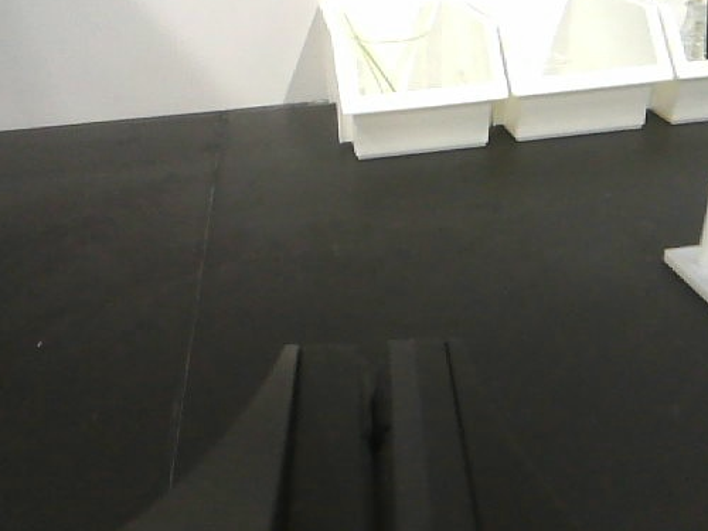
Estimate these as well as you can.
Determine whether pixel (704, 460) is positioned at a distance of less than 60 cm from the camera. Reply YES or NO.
YES
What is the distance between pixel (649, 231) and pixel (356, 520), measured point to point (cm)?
Around 49.1 cm
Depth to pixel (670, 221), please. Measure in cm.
Around 52.7 cm
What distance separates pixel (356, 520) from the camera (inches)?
Around 3.1 in
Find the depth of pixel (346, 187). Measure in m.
Around 0.620 m
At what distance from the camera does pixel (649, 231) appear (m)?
Around 0.516 m
